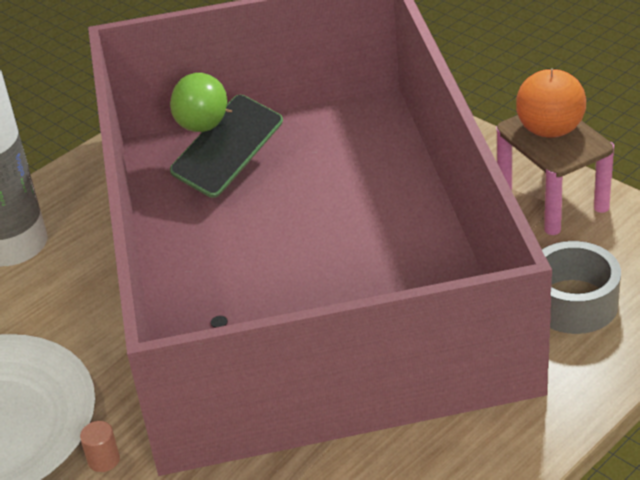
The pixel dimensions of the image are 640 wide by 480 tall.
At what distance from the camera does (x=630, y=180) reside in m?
2.714

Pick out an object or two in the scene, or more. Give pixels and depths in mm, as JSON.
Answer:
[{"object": "cylinder", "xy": [100, 446], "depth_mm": 1296}]

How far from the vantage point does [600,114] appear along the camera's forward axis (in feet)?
9.512

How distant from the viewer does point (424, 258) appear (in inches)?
59.87

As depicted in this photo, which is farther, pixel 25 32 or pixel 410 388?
pixel 25 32

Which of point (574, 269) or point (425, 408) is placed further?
point (574, 269)

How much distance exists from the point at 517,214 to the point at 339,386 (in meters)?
0.243

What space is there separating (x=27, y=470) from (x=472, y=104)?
6.071ft

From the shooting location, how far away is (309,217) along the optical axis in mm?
1597

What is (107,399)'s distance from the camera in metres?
1.397

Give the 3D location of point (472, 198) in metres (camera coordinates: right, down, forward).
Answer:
(0.169, -0.046, 1.468)

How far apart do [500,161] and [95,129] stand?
64.18 inches

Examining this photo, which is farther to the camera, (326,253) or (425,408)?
(326,253)

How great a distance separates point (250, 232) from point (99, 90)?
24.3 centimetres

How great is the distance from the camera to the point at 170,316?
1.483 metres

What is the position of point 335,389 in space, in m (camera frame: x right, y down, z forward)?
(0.015, 0.144, 1.282)

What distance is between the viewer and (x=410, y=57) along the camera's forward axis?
167.0cm

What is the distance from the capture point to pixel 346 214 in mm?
1595
